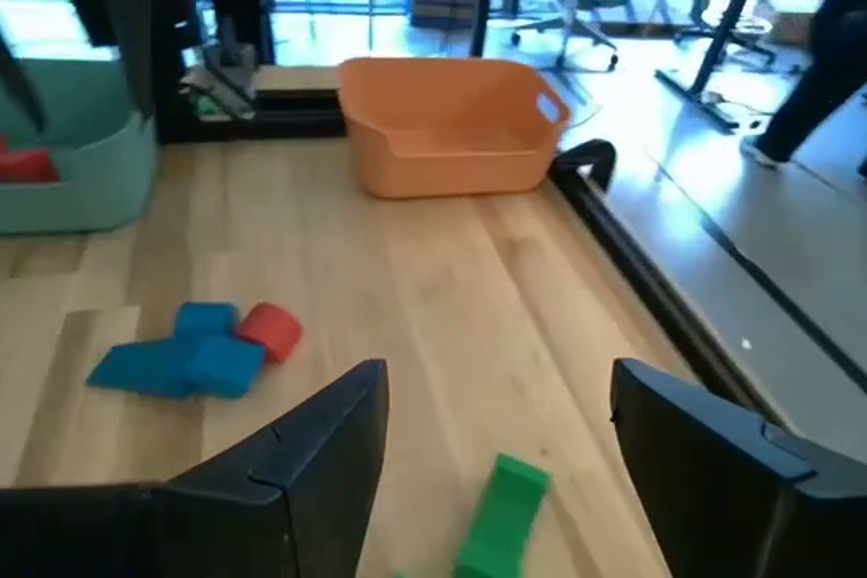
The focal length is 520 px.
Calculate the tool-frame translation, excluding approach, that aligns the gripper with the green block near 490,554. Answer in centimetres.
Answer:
right: 0.5 cm, then down: 14.1 cm
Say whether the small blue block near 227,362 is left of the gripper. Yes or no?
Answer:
yes
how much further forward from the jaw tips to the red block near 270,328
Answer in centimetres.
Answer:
19.9 cm
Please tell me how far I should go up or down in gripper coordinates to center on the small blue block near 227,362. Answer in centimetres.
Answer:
down: 8.8 cm
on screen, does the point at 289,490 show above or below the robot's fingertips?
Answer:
below
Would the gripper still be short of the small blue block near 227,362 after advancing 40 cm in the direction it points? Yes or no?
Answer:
no
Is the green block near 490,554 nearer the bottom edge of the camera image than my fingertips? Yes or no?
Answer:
yes
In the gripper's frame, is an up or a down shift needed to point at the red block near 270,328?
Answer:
down
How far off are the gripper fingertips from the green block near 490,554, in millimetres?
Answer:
165 mm
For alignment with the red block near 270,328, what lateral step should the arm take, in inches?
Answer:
left: 5.0 in
